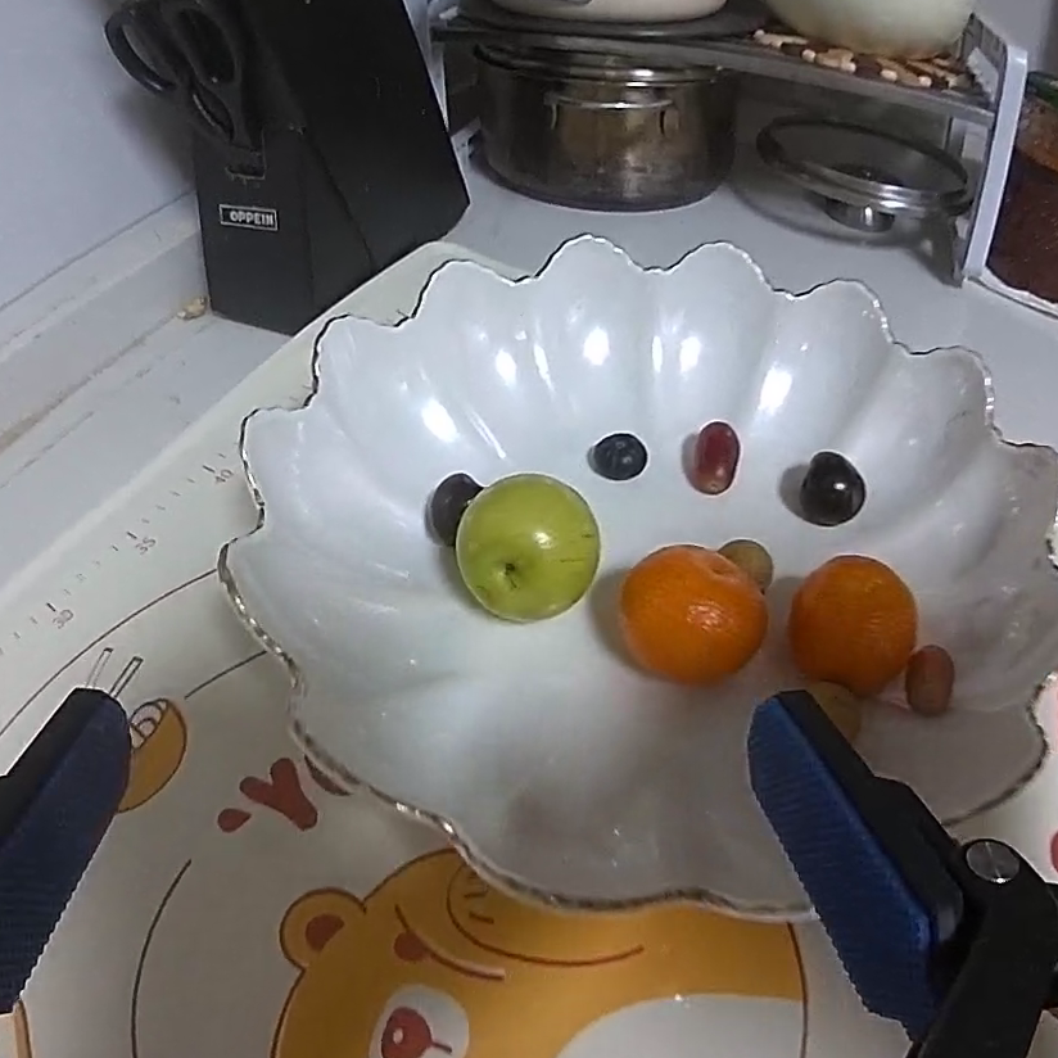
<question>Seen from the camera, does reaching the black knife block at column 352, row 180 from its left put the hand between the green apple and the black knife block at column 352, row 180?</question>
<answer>No</answer>
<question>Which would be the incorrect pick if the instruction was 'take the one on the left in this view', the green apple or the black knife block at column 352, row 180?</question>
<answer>The green apple</answer>
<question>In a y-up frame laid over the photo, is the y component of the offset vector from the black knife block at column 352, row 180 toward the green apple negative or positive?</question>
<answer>Negative</answer>
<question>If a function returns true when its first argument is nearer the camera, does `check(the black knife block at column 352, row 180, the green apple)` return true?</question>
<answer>No</answer>
